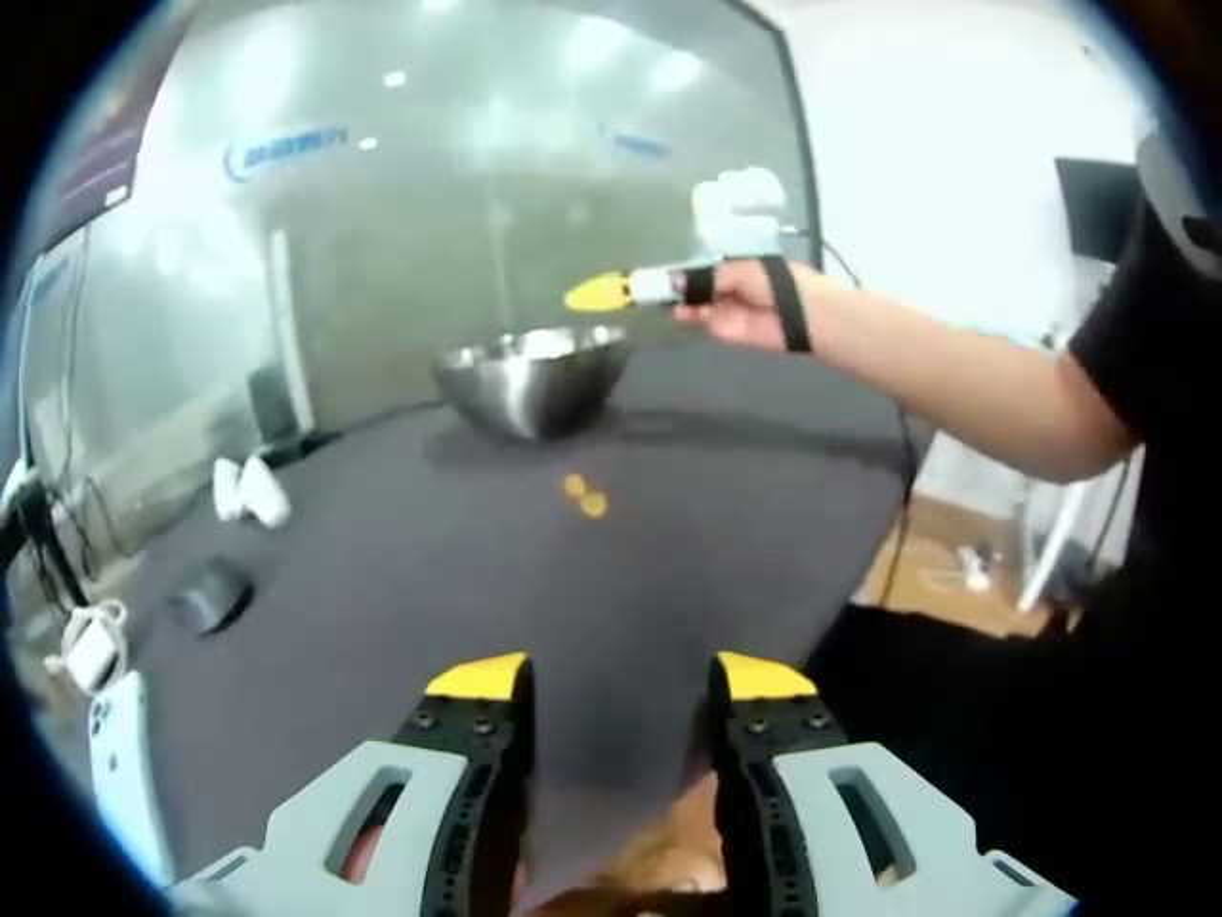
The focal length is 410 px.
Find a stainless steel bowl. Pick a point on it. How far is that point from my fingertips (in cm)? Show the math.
Where the fingertips would meet: pixel (614, 622), depth ≈ 12.4 cm
Stainless steel bowl: pixel (541, 383), depth ≈ 31.4 cm
Forward = object depth - fingertip depth = 31.4 - 12.4 = 19.0 cm
Right of the fingertips ≈ -6.2 cm
Down from the fingertips ≈ -11.7 cm
Straight-line distance = sqrt(forward^2 + right^2 + down^2) = sqrt(19.0^2 + (-6.2)^2 + (-11.7)^2) = 23.2 cm
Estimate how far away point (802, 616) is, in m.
0.159
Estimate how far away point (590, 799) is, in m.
0.095
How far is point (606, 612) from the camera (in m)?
0.177
